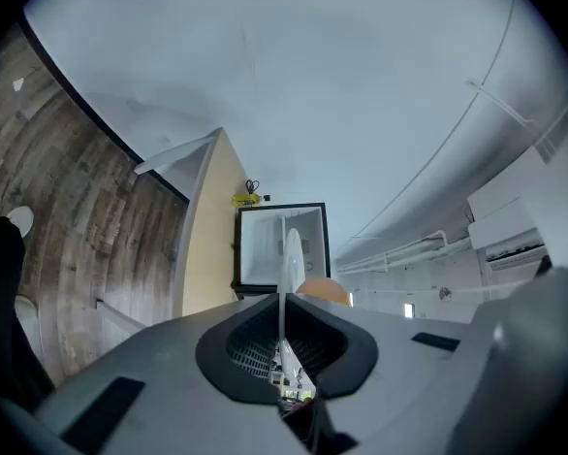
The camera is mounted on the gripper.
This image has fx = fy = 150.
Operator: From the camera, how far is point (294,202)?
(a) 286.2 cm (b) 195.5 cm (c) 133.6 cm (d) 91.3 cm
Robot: c
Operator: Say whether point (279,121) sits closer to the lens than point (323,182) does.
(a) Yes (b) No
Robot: a
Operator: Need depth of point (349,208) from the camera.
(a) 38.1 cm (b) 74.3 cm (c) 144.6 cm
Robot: c
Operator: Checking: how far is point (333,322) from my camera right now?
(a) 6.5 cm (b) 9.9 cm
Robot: a
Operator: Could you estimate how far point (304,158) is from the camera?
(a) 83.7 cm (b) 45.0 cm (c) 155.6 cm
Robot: a
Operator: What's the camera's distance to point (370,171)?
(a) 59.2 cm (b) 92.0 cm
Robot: b
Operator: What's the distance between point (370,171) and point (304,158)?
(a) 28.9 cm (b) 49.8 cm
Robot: b
